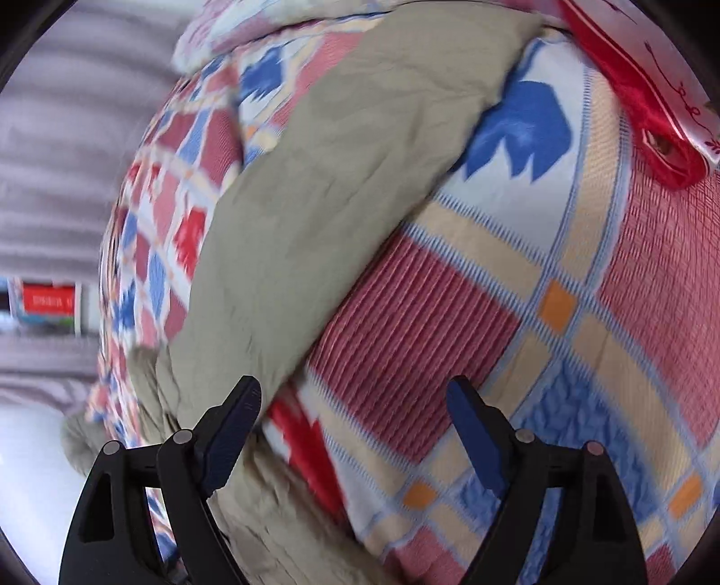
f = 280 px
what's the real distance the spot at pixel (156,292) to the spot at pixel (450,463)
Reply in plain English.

roughly 52.0 centimeters

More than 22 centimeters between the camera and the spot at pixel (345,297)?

nope

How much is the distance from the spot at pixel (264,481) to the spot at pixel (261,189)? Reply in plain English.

About 22.3 centimeters, straight-line.

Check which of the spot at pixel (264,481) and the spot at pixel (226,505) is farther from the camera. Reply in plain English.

The spot at pixel (226,505), by depth.

